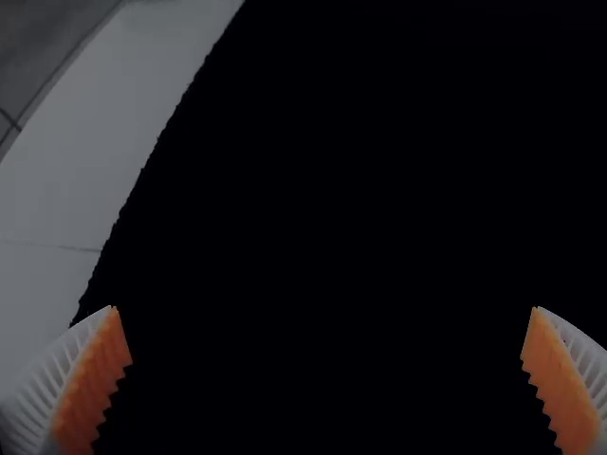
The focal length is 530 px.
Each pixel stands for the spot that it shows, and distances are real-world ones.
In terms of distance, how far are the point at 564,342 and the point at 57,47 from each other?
9.363 ft

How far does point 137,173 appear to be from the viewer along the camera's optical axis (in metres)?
0.384

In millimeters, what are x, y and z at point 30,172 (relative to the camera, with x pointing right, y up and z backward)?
(-276, 59, -402)

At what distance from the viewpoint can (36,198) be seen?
0.378 m

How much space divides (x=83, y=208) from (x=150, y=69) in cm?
19.4

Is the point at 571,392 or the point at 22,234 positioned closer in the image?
the point at 571,392

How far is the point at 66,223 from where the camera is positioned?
0.357 metres

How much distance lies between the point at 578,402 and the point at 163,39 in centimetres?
56.7

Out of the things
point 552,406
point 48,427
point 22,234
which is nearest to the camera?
point 48,427

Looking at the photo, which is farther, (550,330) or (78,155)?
(78,155)

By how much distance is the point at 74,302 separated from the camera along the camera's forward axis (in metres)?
0.309

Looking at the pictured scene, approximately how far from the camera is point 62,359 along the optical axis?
3.83 inches

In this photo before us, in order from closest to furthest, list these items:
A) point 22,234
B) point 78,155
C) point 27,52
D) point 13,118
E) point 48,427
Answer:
1. point 48,427
2. point 22,234
3. point 78,155
4. point 13,118
5. point 27,52

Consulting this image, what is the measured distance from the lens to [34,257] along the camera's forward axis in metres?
0.337

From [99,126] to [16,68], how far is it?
2493mm

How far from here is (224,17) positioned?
0.553 metres

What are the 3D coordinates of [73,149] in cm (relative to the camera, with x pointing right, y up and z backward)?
(-23.4, 8.0, -41.5)

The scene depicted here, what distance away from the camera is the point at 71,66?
522 millimetres

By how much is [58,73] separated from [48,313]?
2.253 meters

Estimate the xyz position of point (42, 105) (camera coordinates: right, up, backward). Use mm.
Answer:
(-318, 145, -474)

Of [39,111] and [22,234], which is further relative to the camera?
[39,111]

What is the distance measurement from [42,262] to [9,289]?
0.037 meters

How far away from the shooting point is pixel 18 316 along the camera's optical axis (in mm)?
304
